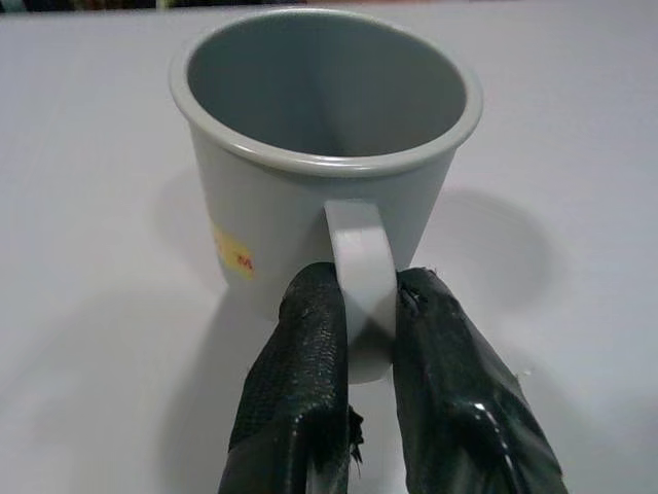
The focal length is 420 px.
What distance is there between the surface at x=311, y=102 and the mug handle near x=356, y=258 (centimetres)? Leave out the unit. 9.8
